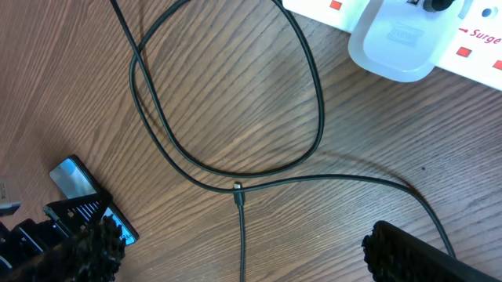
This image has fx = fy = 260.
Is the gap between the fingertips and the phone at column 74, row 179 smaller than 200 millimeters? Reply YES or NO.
NO
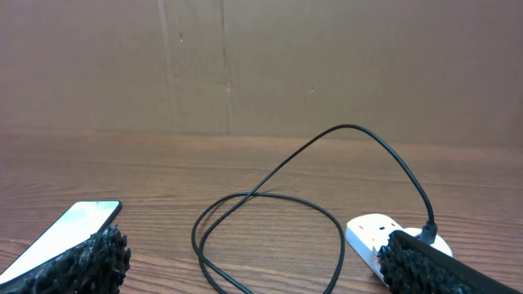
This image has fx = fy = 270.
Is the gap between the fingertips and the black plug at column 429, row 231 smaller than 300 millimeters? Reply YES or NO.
YES
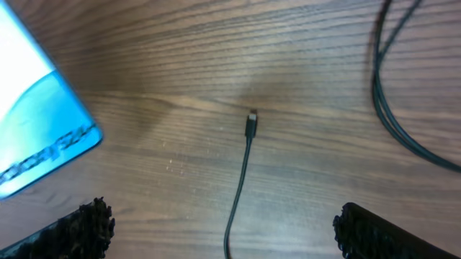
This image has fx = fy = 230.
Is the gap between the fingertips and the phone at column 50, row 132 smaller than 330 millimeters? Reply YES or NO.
YES
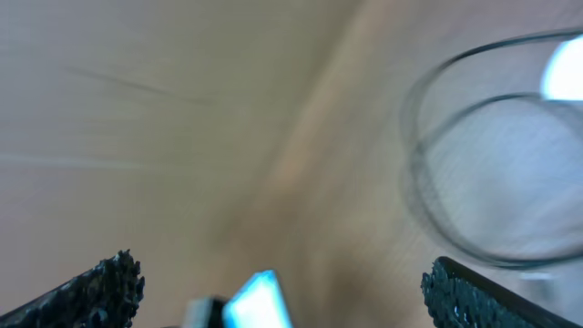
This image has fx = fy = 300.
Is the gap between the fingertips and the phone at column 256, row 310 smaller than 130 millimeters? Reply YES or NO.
NO
